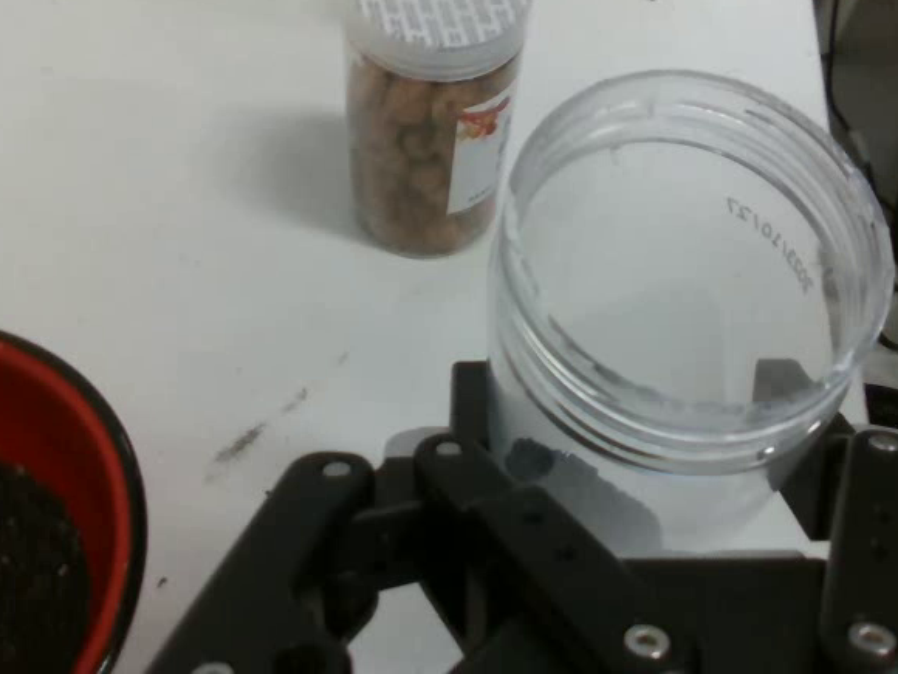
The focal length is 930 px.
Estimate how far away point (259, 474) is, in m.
0.342
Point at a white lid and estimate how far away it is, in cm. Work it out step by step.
Location: (437, 0)
Edges: (344, 5), (528, 5)
Span in the image = 528 - 344 = 184 px
Real span ≈ 6.0 cm
Distance = focal length × real span / span in the image = 930 × 6.0 / 184 = 30.3 cm
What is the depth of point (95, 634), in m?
0.252
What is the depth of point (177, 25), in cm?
45.5
